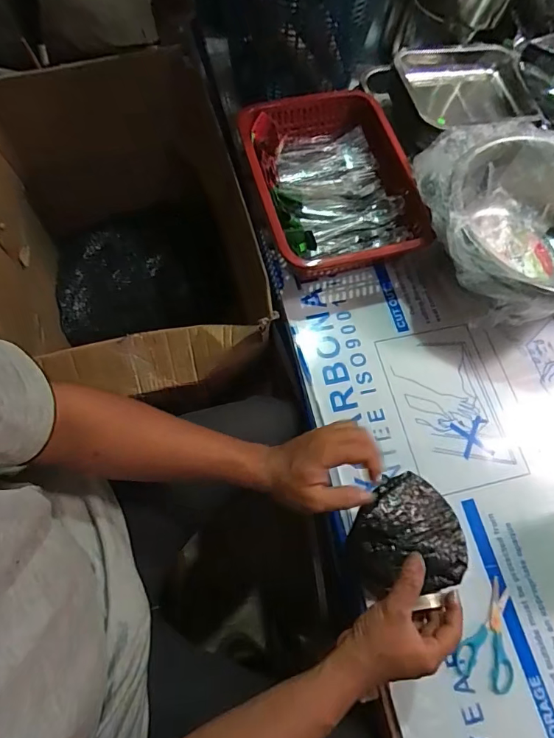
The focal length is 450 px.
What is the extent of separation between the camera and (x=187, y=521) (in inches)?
39.47

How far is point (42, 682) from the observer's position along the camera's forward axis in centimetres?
30.3

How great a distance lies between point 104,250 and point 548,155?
0.968 meters

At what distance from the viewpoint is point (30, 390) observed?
13.96 inches

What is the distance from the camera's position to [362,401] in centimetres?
66.7

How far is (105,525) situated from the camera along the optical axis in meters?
0.463

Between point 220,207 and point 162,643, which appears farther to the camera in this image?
point 220,207

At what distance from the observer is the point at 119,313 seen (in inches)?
43.77

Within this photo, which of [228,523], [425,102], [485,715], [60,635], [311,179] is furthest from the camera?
[228,523]

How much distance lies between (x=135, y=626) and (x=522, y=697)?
462mm

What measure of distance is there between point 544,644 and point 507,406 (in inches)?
12.22

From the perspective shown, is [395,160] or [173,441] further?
[395,160]

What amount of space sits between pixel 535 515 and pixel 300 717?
16.86 inches

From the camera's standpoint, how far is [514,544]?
603 millimetres

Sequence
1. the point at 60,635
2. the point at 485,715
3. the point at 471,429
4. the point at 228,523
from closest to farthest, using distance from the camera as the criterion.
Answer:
the point at 60,635
the point at 485,715
the point at 471,429
the point at 228,523

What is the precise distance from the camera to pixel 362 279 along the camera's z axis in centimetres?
74.5

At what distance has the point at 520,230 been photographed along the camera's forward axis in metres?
0.725

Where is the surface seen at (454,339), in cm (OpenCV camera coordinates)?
(27.9, -4.6, 70.5)

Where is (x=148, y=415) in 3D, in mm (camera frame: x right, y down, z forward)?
(-124, 45, 432)

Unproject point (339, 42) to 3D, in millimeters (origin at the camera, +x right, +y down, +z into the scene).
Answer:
(100, -527, 722)

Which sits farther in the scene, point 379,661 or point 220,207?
point 220,207

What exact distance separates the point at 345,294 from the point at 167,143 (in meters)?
0.638

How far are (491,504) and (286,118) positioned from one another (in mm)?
711
